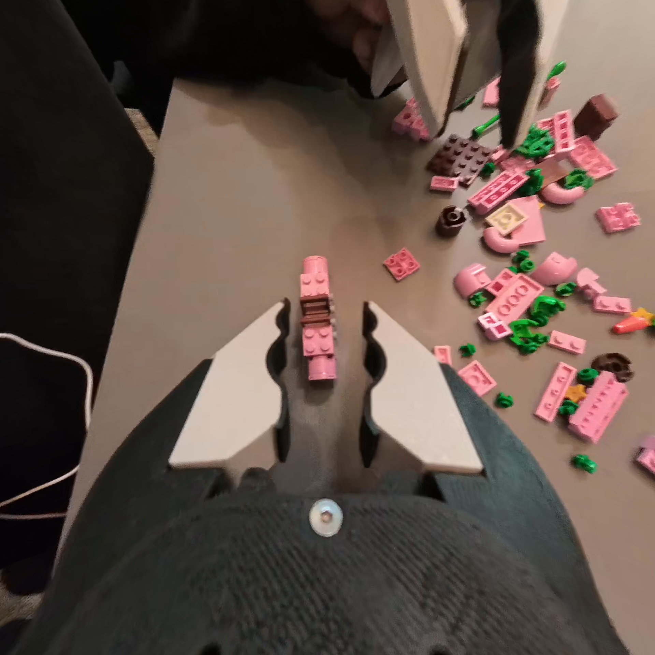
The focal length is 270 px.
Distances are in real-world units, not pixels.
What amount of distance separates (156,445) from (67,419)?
16.2cm

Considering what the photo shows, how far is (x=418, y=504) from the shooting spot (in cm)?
5.2

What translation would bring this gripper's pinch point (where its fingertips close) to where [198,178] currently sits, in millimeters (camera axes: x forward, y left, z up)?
(63, 101, 103)

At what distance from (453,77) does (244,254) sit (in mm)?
145

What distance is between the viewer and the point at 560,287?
156 millimetres

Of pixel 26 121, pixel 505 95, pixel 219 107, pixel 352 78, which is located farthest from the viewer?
pixel 219 107

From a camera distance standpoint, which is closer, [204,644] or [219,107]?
[204,644]

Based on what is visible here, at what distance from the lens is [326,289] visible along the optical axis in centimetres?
15.5

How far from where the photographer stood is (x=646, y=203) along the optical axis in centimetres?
16.7

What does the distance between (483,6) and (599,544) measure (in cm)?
25.1

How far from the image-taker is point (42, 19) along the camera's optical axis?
0.16 metres

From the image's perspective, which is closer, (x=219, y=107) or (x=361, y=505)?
(x=361, y=505)

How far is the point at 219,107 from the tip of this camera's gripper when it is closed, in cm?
21.2

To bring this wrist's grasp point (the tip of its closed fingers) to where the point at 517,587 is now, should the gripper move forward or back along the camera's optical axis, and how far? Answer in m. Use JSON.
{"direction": "back", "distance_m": 0.111}

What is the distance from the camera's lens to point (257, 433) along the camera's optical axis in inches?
2.70

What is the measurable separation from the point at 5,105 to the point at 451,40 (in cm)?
22.5

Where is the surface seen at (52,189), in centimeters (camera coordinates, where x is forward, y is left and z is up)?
(16.8, 16.8, 8.4)

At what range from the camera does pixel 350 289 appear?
0.577 feet

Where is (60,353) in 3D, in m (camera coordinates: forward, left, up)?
(0.166, 0.161, -0.016)

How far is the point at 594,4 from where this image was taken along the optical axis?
21.4cm

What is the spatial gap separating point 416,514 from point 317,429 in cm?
10.9

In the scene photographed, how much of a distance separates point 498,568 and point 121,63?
1.511 feet

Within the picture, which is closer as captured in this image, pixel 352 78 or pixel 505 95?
pixel 505 95

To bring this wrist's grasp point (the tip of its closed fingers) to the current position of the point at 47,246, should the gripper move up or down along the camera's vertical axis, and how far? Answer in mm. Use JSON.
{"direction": "up", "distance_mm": 34}

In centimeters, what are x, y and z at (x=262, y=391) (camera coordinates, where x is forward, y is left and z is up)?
(8.1, 1.9, -1.9)

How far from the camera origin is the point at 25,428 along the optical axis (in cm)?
15.1

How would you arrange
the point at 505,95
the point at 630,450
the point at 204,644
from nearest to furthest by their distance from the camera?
the point at 204,644, the point at 505,95, the point at 630,450
